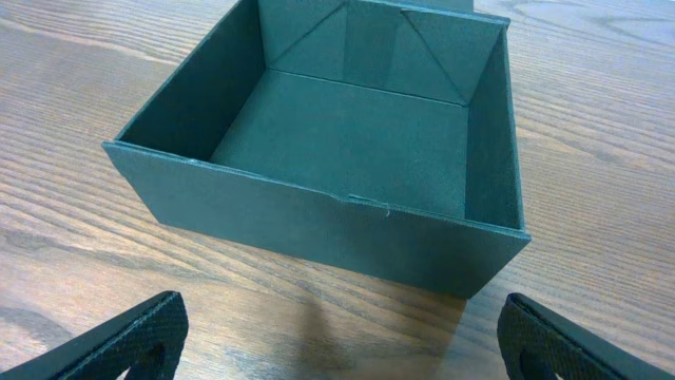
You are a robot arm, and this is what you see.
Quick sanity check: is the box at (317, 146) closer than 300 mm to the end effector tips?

Yes

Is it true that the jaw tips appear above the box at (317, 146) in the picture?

No

